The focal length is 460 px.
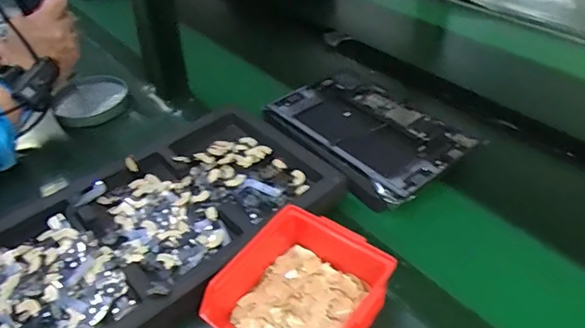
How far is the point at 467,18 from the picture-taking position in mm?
1089

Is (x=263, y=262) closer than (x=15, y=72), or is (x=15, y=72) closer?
(x=263, y=262)

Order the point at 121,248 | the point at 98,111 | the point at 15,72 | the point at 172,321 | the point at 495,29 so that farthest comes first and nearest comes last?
the point at 495,29 > the point at 98,111 > the point at 15,72 > the point at 121,248 > the point at 172,321

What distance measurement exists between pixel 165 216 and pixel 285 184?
142mm

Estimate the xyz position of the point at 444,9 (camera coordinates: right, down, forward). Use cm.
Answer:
(35.8, -36.2, 108.3)

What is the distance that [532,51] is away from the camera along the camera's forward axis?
1073mm

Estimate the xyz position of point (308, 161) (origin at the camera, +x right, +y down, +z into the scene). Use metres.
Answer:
(0.020, -0.004, 0.573)

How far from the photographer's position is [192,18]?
51.78 inches

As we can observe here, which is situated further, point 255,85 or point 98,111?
point 255,85

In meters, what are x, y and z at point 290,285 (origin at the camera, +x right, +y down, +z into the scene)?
(-0.002, 0.117, 0.443)

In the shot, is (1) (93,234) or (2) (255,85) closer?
(1) (93,234)

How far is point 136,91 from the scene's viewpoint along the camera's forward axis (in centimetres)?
76.1

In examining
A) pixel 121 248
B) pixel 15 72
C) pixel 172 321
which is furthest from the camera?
pixel 15 72

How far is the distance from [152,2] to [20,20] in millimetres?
211

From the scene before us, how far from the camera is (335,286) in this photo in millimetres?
446

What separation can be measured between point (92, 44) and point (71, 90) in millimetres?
252

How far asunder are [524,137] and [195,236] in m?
0.49

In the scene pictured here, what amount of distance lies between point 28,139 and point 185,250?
1.143 feet

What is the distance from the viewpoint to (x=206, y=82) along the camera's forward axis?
112.9 cm

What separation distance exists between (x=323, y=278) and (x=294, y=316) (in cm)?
4.9

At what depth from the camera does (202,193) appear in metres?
0.54

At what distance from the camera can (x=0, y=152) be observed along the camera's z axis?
57.2 cm

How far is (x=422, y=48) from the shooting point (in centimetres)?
113.3
